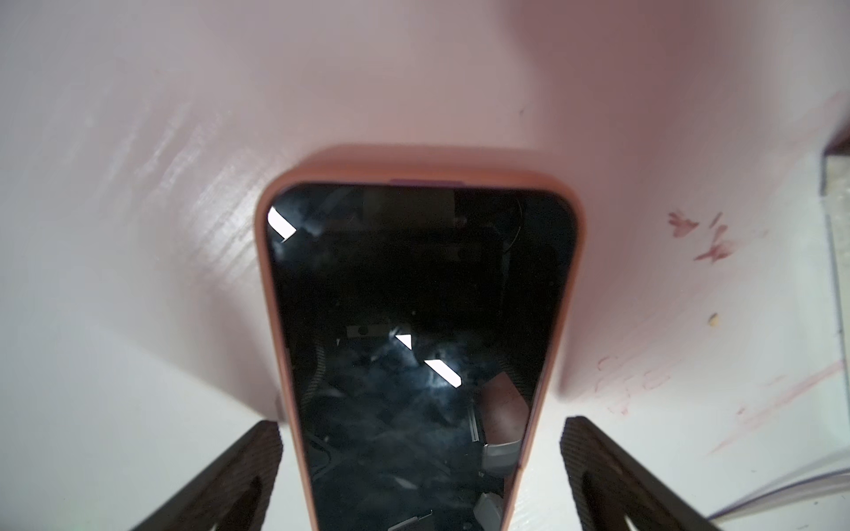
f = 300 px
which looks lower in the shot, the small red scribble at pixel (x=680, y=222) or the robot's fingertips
In the shot, the robot's fingertips appear lower than the small red scribble at pixel (x=680, y=222).
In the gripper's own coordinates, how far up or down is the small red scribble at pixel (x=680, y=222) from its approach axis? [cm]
You'd move 6cm up.
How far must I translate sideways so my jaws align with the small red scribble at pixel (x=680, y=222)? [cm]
It's 7cm to the right.
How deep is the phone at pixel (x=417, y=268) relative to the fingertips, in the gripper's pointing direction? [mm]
Still 7mm.
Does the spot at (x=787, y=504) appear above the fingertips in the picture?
No.
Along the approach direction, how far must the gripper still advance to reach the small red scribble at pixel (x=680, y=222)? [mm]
About 14mm, forward only.
